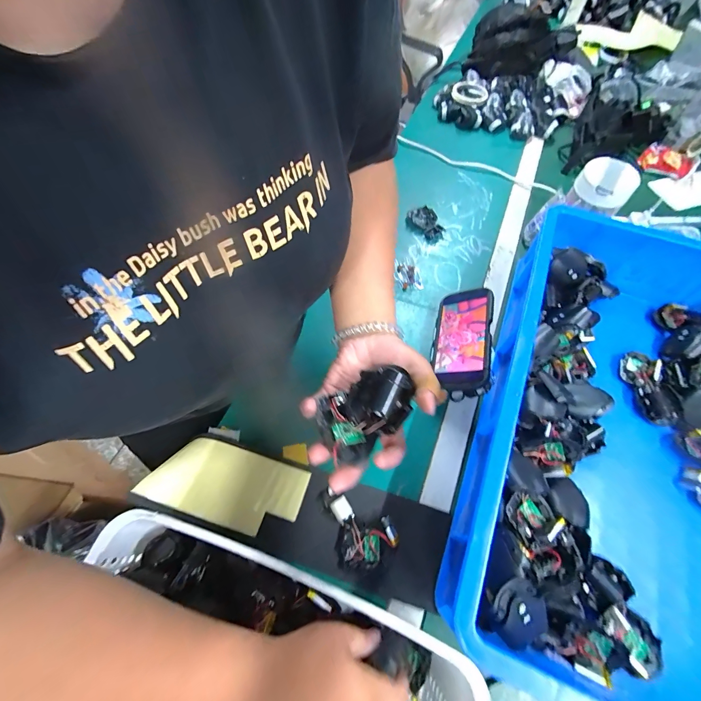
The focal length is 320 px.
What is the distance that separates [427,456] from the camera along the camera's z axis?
18.00 inches

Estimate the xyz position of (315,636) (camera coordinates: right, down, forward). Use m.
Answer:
(-0.029, 0.242, 0.274)

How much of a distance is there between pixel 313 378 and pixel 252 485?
16.6cm

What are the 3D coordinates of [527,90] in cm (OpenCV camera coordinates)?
(46.0, -67.7, 84.2)

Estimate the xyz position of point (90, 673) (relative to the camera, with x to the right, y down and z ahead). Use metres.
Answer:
(-0.149, 0.185, 0.185)

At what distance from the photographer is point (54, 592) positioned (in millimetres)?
196

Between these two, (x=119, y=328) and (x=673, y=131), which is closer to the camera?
(x=119, y=328)

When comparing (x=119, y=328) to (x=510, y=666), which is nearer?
(x=119, y=328)

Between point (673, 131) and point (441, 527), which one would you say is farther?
point (673, 131)

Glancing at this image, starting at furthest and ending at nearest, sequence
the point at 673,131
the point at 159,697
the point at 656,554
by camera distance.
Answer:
1. the point at 673,131
2. the point at 656,554
3. the point at 159,697

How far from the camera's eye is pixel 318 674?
25.7 centimetres

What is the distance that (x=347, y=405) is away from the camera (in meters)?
0.273

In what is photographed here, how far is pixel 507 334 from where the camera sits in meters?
0.539

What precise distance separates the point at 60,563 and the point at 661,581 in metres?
0.596

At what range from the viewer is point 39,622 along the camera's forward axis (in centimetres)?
18.1

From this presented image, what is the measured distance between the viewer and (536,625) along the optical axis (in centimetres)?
28.6

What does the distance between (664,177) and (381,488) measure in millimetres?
909

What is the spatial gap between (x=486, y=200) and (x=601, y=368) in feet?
1.342

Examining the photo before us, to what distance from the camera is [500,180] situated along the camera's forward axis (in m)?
0.719

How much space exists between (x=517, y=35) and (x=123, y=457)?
5.839ft

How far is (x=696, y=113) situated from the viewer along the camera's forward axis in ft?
2.314

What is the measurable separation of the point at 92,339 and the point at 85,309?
0.015 meters

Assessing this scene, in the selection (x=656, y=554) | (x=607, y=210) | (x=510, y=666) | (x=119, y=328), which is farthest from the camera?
(x=607, y=210)
